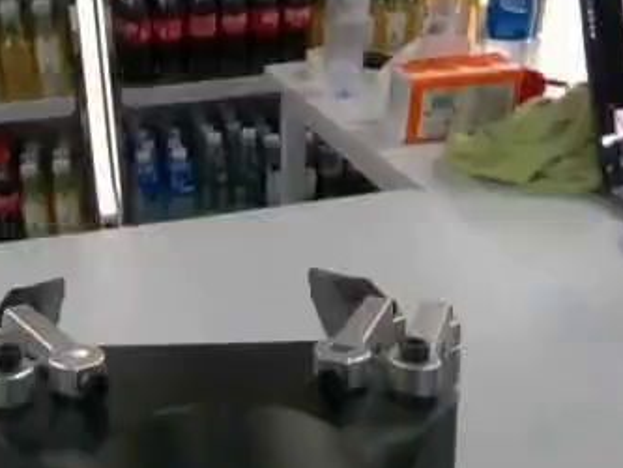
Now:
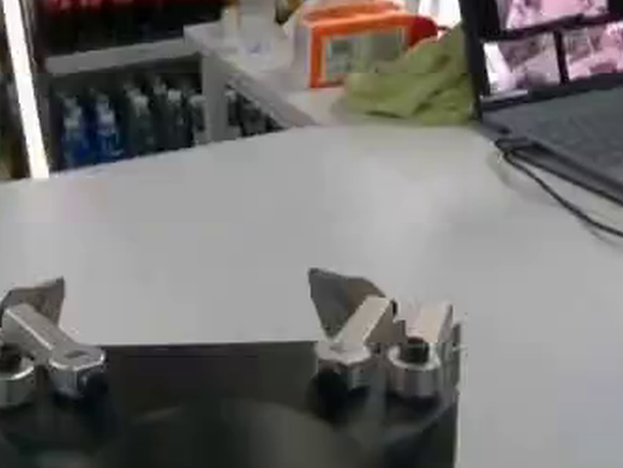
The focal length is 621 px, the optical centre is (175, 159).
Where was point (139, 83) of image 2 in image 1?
[212, 117]
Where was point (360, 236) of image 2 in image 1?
[476, 331]
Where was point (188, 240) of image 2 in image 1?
[279, 319]
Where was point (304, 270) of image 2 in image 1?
hidden
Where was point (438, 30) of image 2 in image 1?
[549, 86]
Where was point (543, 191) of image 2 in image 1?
out of view
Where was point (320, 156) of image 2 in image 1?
[423, 225]
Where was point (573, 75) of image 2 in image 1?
out of view
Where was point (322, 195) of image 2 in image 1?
[429, 275]
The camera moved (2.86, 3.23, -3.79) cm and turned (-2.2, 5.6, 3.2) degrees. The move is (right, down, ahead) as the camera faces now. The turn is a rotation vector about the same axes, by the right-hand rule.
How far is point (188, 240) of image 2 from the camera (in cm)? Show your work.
Match in image 1: (279, 319)
Lens distortion: small
With the camera's turn undone = (279, 319) rotated by (2.2, -5.6, -3.2) degrees = (225, 288)
Shift in y = 288 - 240 = 48 px
Pixels from centre = 288 - 159 = 129 px
Depth = (focal length * move down - pixels from centre * move ahead) / shift = (621 * 3.23 - 129 * (-3.79)) / 48 = (2005.83 - (-488.91)) / 48 = 2494.74 / 48 = 52.0 cm
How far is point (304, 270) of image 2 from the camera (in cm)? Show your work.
Match in image 1: hidden, so can't triangulate
Estimated depth ~ 46.8 cm
